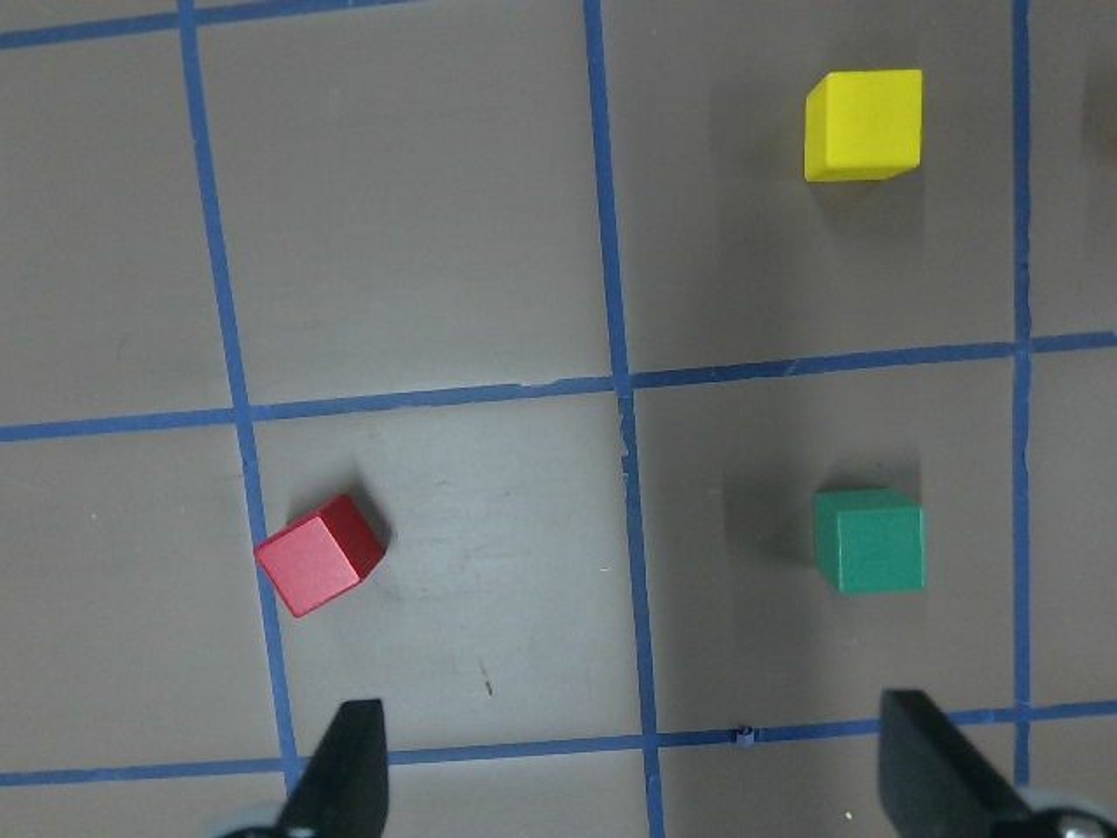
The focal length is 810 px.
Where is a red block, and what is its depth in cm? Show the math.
Pixel: (327, 550)
Endpoints: (274, 585), (368, 527)
Size in pixels = sqrt((368 - 274)**2 + (585 - 527)**2) = 110 px
True size ~ 6.4 cm
Depth = focal length * true size / size in pixels = 810 * 6.4 / 110 = 47.1 cm
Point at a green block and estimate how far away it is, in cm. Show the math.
Pixel: (870, 528)
Endpoints: (815, 541), (924, 541)
Size in pixels = 924 - 815 = 109 px
True size ~ 6.1 cm
Depth = focal length * true size / size in pixels = 810 * 6.1 / 109 = 45.3 cm
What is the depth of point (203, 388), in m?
0.504
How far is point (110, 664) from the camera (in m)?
0.534
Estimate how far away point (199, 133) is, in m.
0.480
